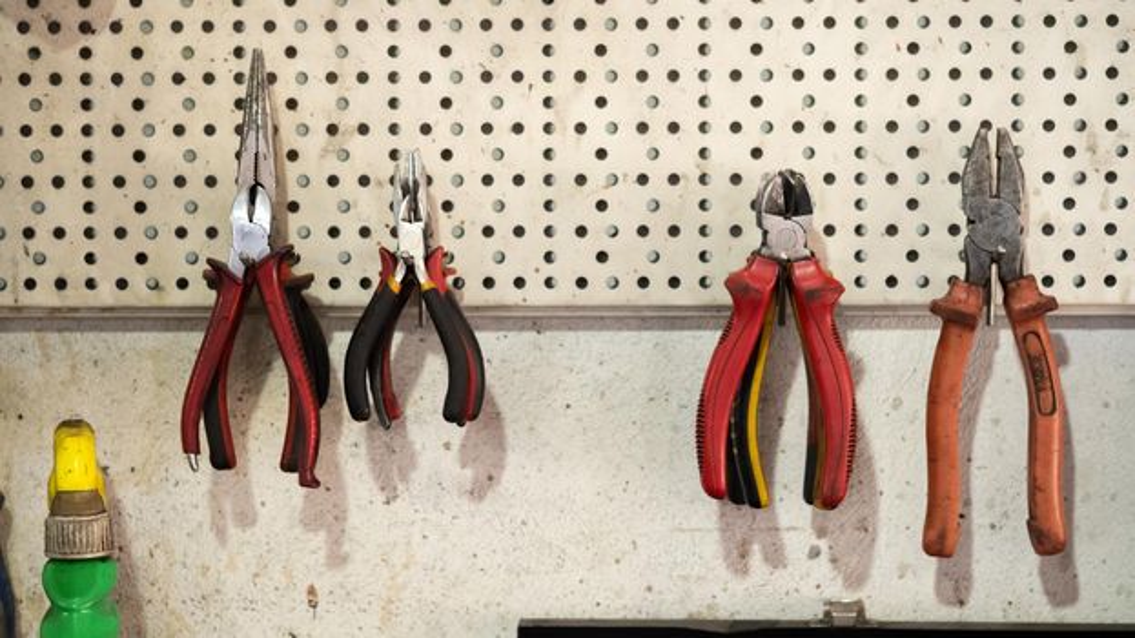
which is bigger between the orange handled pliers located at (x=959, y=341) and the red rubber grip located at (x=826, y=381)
The orange handled pliers
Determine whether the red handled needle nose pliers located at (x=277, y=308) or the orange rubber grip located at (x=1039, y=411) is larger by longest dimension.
The red handled needle nose pliers
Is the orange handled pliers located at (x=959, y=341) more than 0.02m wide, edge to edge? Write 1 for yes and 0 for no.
1
